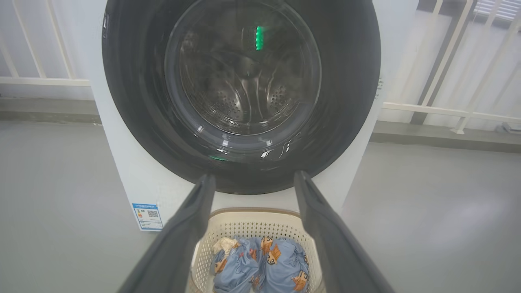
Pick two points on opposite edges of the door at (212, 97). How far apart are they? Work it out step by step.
Actual size ≈ 48.7 cm
Endpoints: (112, 97), (375, 97)
Size in pixels = 375 - 112 = 263 px
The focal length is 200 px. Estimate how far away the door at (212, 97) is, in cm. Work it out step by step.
Distance = focal length * actual size / size in pixels = 200 * 48.7 / 263 = 37.0 cm
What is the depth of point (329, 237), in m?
0.069
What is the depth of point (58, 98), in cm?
128.6
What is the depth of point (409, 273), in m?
0.578
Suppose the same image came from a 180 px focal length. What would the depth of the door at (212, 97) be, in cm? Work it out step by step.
Distance = focal length * actual size / size in pixels = 180 * 48.7 / 263 = 33.3 cm
